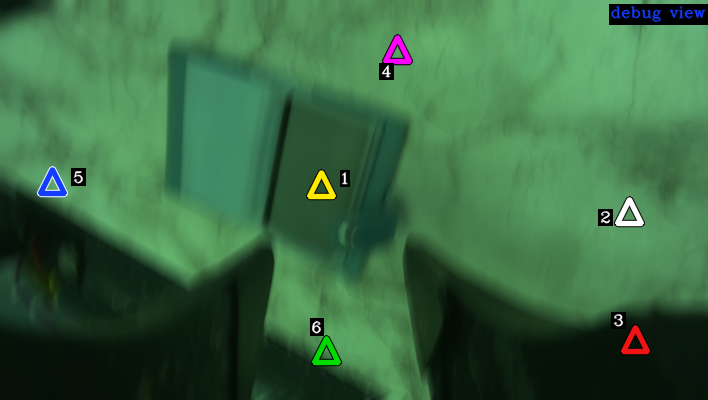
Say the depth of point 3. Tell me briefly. Point 3 is at a depth of 0.034 m.
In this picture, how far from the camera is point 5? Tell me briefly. Point 5 sits 0.349 m from the camera.
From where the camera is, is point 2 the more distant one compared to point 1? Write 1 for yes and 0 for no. 0
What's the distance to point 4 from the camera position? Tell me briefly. From the viewpoint of this photo, point 4 is 0.181 m away.
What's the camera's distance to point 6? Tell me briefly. Looking through the camera, point 6 is about 0.260 m away.
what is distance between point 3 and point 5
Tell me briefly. Taking depth into account, point 3 and point 5 are 0.453 m apart.
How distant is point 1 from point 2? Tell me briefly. The vector from point 2 to point 1 has a length of 0.150 m.
